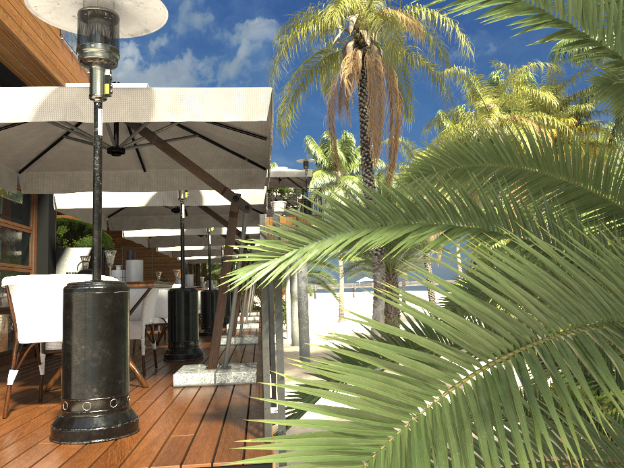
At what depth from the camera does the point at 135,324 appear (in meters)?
4.95

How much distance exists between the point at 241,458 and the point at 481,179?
210cm

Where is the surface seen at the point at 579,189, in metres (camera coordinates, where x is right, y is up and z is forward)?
(1.40, 0.24, 3.12)

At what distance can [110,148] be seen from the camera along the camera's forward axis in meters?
4.60

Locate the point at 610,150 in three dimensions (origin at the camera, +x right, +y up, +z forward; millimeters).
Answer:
(1530, 427, 3036)

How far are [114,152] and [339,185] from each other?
4541cm

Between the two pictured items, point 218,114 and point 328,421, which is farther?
point 218,114

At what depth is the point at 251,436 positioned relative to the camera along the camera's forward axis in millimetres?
2711

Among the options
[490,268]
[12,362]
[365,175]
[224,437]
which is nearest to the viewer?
[490,268]

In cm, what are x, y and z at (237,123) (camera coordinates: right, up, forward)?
(-58, 86, 462)

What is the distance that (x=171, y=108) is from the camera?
3.53 meters

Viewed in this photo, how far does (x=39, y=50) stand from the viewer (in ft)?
19.2

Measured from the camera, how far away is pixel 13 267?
6.43 m

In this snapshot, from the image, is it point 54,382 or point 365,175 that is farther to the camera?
point 365,175

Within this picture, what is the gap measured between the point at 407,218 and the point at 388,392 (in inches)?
59.5

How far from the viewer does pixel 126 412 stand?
2860mm

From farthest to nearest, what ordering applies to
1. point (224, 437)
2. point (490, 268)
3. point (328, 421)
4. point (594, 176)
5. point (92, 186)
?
point (92, 186)
point (594, 176)
point (224, 437)
point (490, 268)
point (328, 421)

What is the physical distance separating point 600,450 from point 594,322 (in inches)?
31.5

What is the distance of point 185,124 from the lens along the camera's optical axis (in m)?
5.11

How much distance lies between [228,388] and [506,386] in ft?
10.6

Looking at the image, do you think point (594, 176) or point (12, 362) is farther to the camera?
point (12, 362)

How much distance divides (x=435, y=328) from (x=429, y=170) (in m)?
2.73

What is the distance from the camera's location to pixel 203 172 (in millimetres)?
4692
